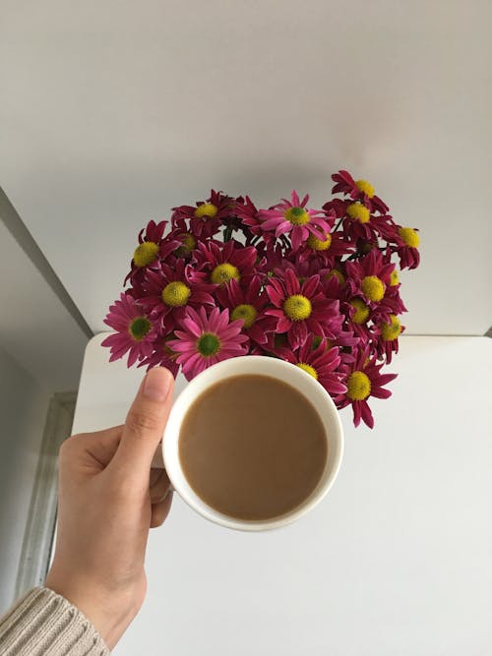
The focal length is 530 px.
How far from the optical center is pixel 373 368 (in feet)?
1.50

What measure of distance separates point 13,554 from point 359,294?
98 cm

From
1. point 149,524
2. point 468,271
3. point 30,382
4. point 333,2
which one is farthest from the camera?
point 30,382

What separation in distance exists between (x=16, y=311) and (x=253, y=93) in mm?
611

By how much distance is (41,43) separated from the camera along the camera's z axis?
0.40 meters

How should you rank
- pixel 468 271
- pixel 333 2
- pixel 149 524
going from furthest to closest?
pixel 468 271, pixel 149 524, pixel 333 2

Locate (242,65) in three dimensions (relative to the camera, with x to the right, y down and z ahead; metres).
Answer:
(0.00, -0.21, 0.42)

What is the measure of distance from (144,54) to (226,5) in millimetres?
76

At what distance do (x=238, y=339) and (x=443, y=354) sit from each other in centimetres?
51

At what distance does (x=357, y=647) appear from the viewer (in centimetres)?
69

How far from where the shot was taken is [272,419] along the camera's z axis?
386 mm

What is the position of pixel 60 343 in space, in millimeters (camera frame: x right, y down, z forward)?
(-353, 30, 1005)

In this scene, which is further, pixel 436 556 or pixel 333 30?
pixel 436 556

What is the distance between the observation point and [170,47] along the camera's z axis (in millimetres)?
405

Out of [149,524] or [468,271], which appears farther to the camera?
[468,271]

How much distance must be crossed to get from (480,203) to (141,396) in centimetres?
41

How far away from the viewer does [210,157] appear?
511 mm

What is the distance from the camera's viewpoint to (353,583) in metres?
0.71

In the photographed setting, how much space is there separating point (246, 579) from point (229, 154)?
54 centimetres

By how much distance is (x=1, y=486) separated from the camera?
104 centimetres

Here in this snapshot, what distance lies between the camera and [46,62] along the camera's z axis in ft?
1.38

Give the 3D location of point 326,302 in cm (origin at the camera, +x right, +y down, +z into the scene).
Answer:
(6, -2, 42)

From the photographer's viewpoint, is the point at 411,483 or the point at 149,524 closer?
the point at 149,524
